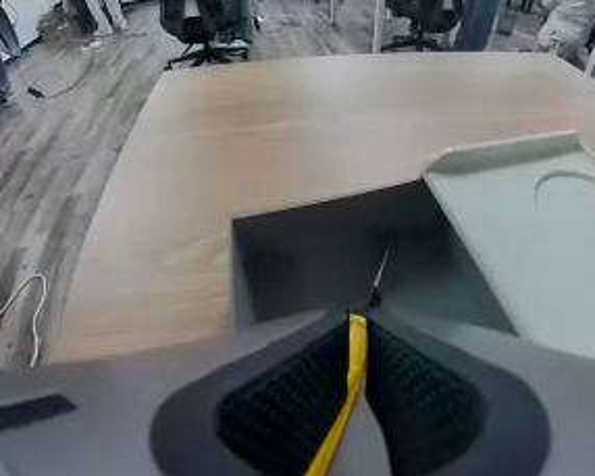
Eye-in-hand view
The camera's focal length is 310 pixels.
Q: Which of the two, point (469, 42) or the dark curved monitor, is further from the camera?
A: I can't see the dark curved monitor here.
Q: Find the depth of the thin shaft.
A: 21.7 centimeters
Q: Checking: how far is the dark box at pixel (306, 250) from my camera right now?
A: 22.2 centimeters
